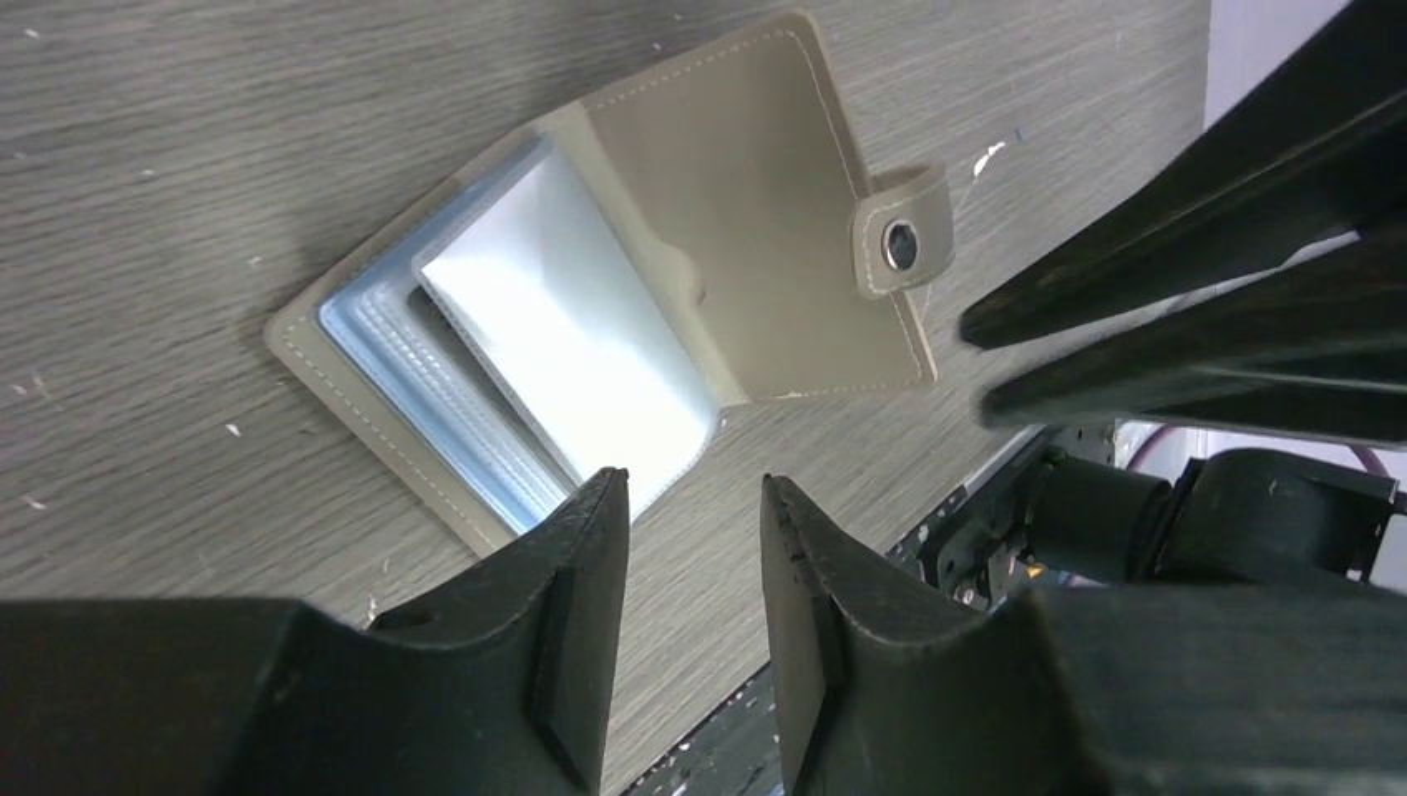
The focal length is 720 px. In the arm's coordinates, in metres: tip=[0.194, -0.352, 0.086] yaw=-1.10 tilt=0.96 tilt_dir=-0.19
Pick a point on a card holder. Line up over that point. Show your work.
Card holder: pixel (778, 247)
Spot straight below the gripper: (579, 451)
Offset right in the picture ~ 0.040 m
Offset up in the picture ~ 0.050 m
Picture right, in the arm's axes = (cos(yaw), sin(yaw)) = (cos(-1.10), sin(-1.10)) = (0.454, -0.891)
Picture up, in the arm's axes = (-sin(yaw), cos(yaw)) = (0.891, 0.454)
Move = offset right * picture right + offset up * picture up = 0.040 * (0.454, -0.891) + 0.050 * (0.891, 0.454) = (0.063, -0.013) m
Target = tip + move = (0.194, -0.352) + (0.063, -0.013) = (0.257, -0.365) m
Length of the move = sqrt(0.063**2 + (-0.013)**2) = 0.064 m
Lined up to begin with (within 0.02 m)? 0.064 >= 0.02, so no
